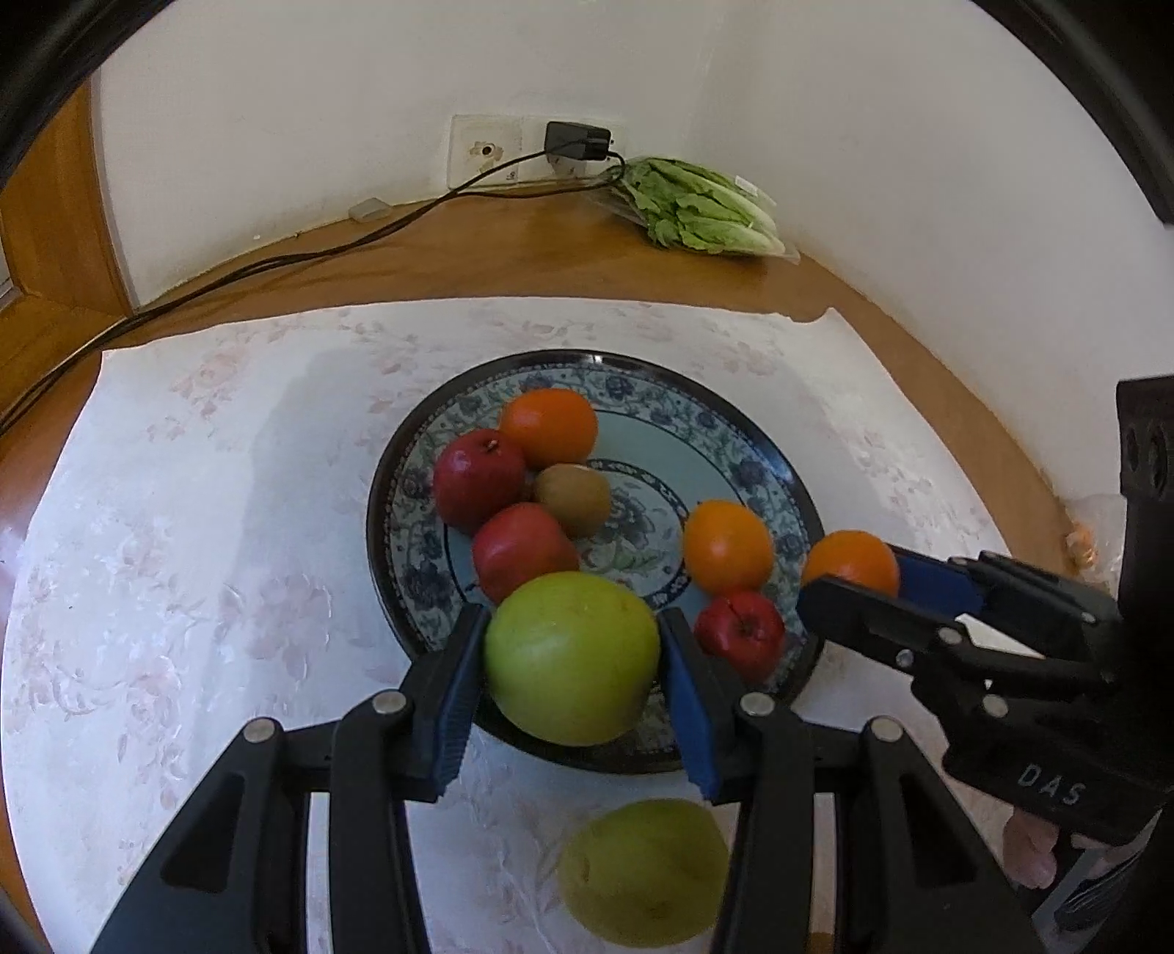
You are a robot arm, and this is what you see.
Is the strip of image to the left of the white flowered cloth located at 193,584 wider than the strip to its right? Answer: no
If the photo were rotated 180 degrees, which side would the white flowered cloth located at 193,584 end up on, left or right? Answer: right
